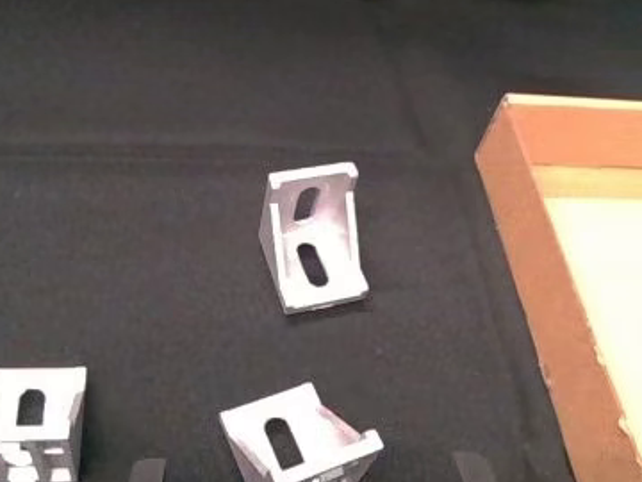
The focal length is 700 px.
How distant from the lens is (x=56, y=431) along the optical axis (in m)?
0.19

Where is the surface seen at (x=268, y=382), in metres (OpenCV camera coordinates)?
(-0.020, 0.052, 0.259)

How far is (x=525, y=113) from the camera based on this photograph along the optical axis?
32.5 centimetres

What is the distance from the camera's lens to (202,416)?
0.808ft

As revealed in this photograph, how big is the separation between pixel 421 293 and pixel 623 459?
96 millimetres

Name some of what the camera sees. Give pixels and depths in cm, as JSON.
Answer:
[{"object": "box", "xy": [539, 272], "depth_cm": 29.1}]

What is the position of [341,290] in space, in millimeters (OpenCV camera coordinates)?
(8, 19, 282)

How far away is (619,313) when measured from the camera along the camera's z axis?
1.019 ft

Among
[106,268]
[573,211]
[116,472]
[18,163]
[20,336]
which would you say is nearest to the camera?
[116,472]

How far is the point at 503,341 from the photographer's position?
0.955 feet

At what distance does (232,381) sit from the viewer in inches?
10.09

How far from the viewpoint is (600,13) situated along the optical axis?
45.2 cm

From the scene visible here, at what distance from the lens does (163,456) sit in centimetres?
23.5

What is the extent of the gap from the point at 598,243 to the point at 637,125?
61 millimetres

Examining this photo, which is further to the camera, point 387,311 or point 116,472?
point 387,311

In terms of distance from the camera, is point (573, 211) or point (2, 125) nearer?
point (2, 125)

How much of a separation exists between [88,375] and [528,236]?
0.18 metres
